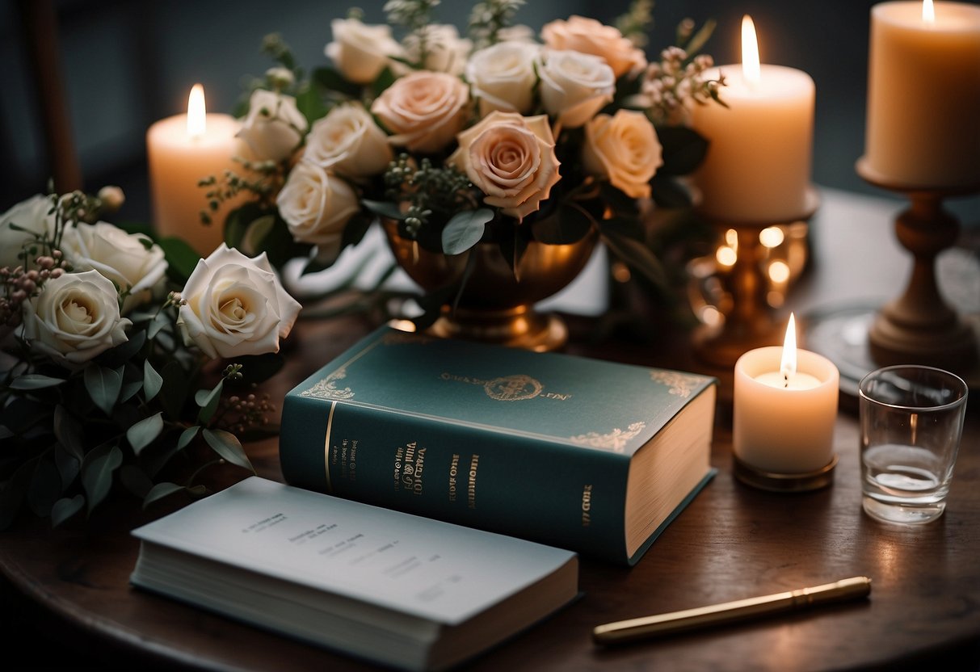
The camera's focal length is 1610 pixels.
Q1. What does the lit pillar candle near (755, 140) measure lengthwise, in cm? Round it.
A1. The maximum extent of the lit pillar candle near (755, 140) is roughly 13 centimetres.

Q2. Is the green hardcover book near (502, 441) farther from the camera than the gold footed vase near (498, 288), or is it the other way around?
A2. Between the green hardcover book near (502, 441) and the gold footed vase near (498, 288), the object deeper in the scene is the gold footed vase.

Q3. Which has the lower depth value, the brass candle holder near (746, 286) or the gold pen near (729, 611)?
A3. Between the brass candle holder near (746, 286) and the gold pen near (729, 611), the one more in the foreground is the gold pen.

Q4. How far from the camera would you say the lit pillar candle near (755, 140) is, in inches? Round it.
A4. From the viewpoint of this photo, the lit pillar candle near (755, 140) is 39 inches away.

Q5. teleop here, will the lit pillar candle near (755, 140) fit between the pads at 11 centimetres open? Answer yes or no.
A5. yes

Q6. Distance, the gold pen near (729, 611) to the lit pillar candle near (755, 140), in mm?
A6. The actual distance between the gold pen near (729, 611) and the lit pillar candle near (755, 140) is close to 331 millimetres.

